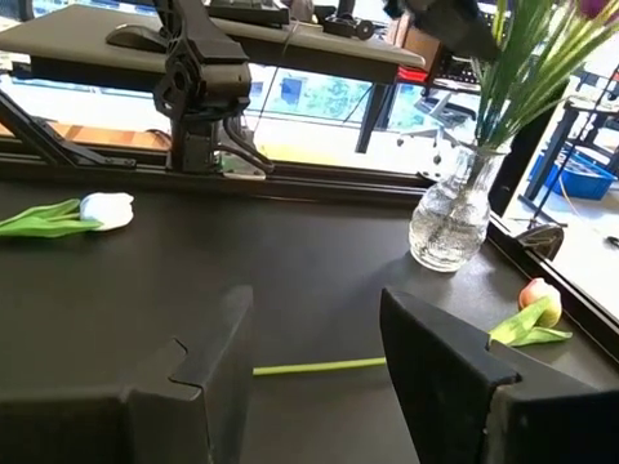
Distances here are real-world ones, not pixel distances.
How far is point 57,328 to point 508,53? 15.6 inches
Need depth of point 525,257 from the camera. 19.1 inches
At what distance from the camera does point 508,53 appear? 13.4 inches
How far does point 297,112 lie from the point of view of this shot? 133.3 inches
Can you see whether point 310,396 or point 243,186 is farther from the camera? point 243,186
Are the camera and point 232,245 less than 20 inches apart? yep
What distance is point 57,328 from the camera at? 11.0 inches
